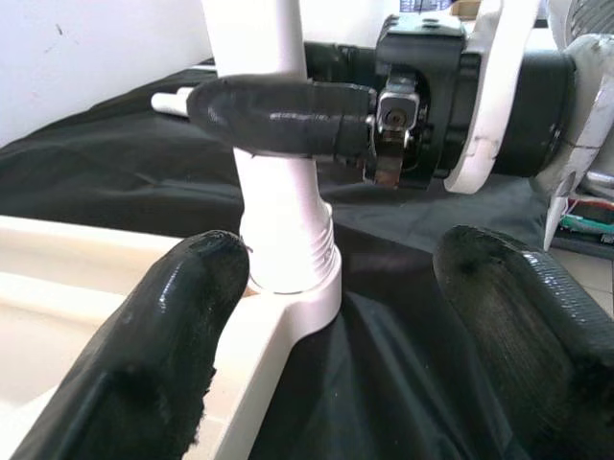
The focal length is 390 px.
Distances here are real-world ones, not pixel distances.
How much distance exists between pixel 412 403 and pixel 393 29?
0.170 meters

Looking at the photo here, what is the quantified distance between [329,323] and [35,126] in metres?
0.541

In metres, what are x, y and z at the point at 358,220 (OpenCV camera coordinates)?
(0.040, -0.007, 0.326)

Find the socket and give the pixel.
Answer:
(318,305)

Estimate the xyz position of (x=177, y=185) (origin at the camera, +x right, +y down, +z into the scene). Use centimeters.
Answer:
(-14.0, -4.6, 40.6)

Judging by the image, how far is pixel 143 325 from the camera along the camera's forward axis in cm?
6.0

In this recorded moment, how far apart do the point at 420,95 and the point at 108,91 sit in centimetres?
65.4

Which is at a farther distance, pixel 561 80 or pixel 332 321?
pixel 332 321

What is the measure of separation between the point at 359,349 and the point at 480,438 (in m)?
0.072

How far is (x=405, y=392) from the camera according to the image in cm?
19.9

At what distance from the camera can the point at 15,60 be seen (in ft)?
1.656

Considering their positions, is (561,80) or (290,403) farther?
(290,403)

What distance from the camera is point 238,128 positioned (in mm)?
128

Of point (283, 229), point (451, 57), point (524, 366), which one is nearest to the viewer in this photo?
point (524, 366)

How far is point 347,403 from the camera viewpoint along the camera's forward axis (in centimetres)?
19.6

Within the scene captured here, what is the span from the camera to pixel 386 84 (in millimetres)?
120

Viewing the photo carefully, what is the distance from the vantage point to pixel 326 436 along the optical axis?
18.4cm

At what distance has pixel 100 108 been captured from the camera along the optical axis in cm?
60.1
